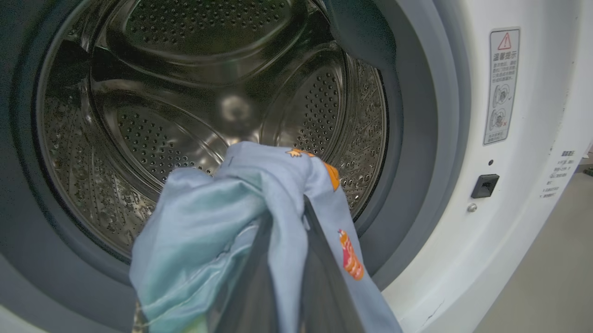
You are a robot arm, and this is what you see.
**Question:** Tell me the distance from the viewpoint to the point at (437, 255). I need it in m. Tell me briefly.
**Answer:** I'd estimate 0.219 m.

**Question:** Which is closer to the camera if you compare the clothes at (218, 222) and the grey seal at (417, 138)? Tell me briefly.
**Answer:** The clothes, it seems.

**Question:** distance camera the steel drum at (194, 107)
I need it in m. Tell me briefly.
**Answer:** Roughly 0.420 m from the viewpoint.

